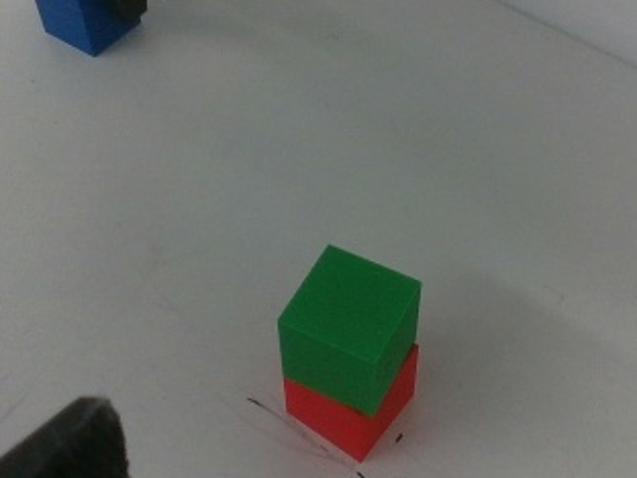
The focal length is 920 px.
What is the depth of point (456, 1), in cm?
72.9
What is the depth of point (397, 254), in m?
0.565
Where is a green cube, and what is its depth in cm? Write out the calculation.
Position in the image: (350, 315)
Edge pixels: (318, 392), (377, 264)
Size in pixels = √((377 − 318)² + (392 − 264)²) = 141 px
Physical size ≈ 6.9 cm
Depth = focal length × physical size ÷ size in pixels = 920 × 6.9 ÷ 141 = 45.0 cm
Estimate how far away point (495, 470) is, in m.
0.476
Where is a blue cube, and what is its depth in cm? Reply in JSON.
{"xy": [78, 17], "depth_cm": 64.7}
